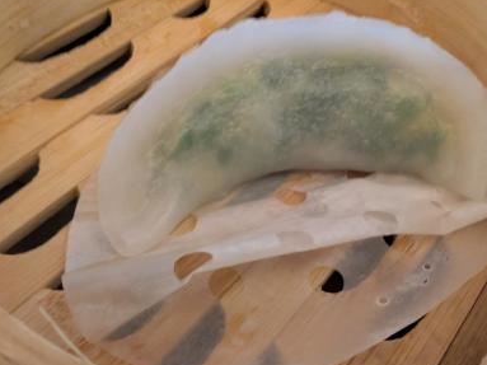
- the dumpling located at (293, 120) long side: 0.090m.
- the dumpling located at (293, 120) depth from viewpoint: 0.252m.
